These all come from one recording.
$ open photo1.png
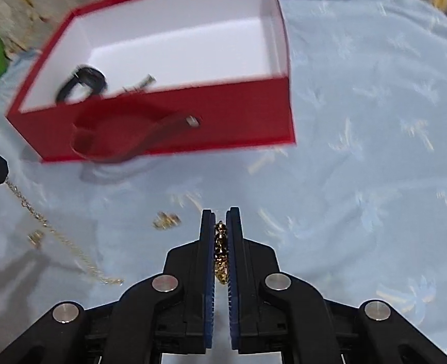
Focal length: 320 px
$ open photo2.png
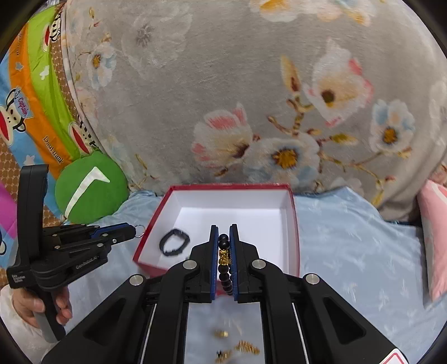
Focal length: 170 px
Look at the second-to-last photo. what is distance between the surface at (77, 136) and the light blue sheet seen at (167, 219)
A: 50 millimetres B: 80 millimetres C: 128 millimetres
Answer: C
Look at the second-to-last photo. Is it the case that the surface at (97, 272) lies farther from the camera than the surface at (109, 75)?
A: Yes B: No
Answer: B
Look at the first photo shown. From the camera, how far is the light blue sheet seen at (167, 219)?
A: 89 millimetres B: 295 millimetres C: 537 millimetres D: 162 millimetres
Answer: B
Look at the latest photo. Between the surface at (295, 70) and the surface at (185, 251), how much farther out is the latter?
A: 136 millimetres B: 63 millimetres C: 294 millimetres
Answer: A
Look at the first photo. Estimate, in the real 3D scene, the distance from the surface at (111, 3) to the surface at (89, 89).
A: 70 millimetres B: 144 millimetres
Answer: B
